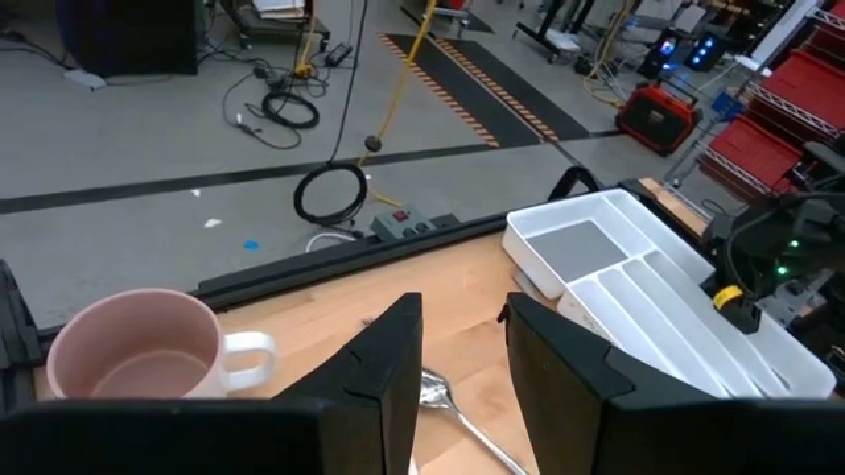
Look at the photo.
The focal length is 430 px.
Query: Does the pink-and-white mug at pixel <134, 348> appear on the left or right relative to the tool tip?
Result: Left
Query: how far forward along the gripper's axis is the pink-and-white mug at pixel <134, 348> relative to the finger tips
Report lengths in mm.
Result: About 175 millimetres
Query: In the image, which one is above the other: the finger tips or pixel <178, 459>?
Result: The finger tips
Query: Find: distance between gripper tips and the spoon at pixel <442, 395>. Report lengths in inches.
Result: About 12.6 inches
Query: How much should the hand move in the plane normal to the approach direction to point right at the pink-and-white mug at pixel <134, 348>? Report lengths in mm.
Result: 231 millimetres to the left and 130 millimetres down
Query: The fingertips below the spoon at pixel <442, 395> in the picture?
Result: No
